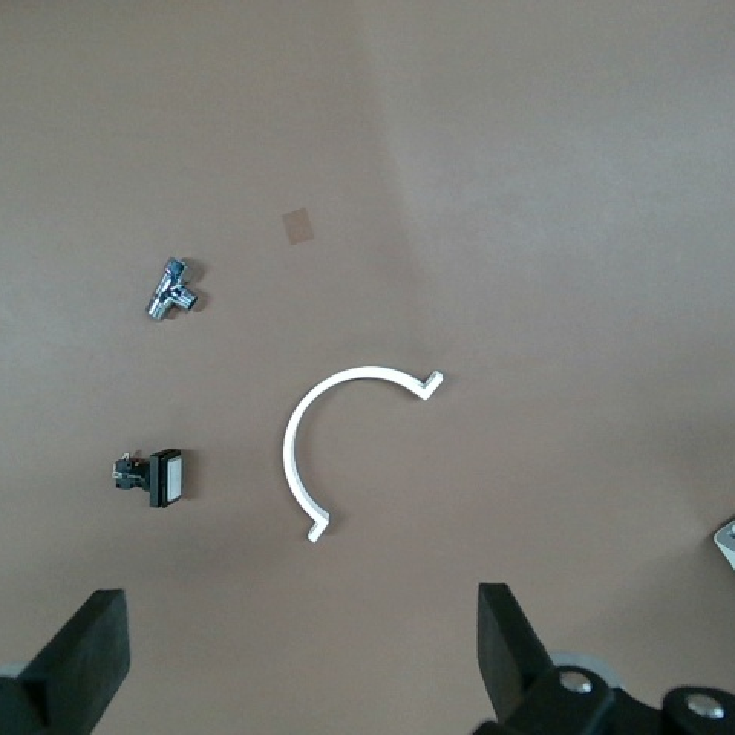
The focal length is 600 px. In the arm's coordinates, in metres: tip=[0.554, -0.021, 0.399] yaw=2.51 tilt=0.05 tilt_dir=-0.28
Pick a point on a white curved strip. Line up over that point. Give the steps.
White curved strip: pixel (424, 389)
Going straight down, the gripper lands at: (351, 395)
Offset right in the picture: about 0.069 m
Offset up in the picture: about 0.007 m
Picture right, in the arm's axes = (cos(yaw), sin(yaw)) = (cos(2.51), sin(2.51)) = (-0.807, 0.590)
Picture up, in the arm's axes = (-sin(yaw), cos(yaw)) = (-0.590, -0.807)
Move = offset right * picture right + offset up * picture up = 0.069 * (-0.807, 0.590) + 0.007 * (-0.590, -0.807) = (-0.060, 0.035) m
Goal = tip + move = (0.554, -0.021) + (-0.060, 0.035) = (0.494, 0.014) m
Distance to move = sqrt((-0.060)^2 + 0.035^2) = 0.069 m
Lined up to begin with (within 0.02 m)? 0.069 >= 0.02, so no
